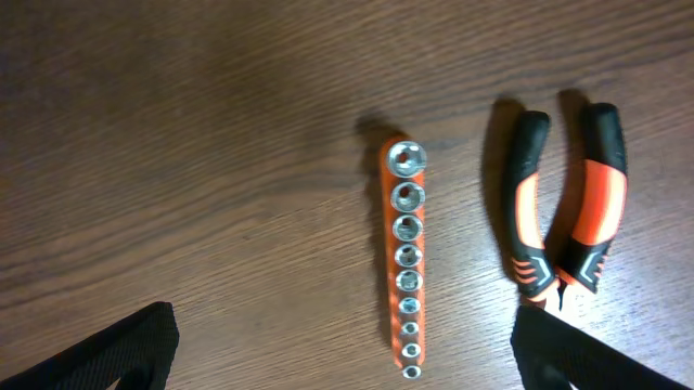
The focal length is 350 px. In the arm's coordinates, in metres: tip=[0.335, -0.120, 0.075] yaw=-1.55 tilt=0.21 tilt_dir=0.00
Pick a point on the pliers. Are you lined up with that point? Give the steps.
Pliers: at (579, 265)
Where the gripper would land: (343, 226)
Gap right in the image ~ 0.112 m
Gap up in the image ~ -0.014 m
Image right, in the arm's axes = (cos(yaw), sin(yaw)) = (cos(-1.55), sin(-1.55)) = (0.021, -1.000)
Image up, in the arm's axes = (-sin(yaw), cos(yaw)) = (1.000, 0.021)
Move = gap right * image right + gap up * image up = 0.112 * (0.021, -1.000) + (-0.014) * (1.000, 0.021) = (-0.012, -0.112) m
New position = tip + move = (0.335, -0.120) + (-0.012, -0.112) = (0.323, -0.232) m
Length of the move = sqrt((-0.012)**2 + (-0.112)**2) = 0.113 m
Lined up (within 0.02 m)? 0.113 >= 0.02, so no
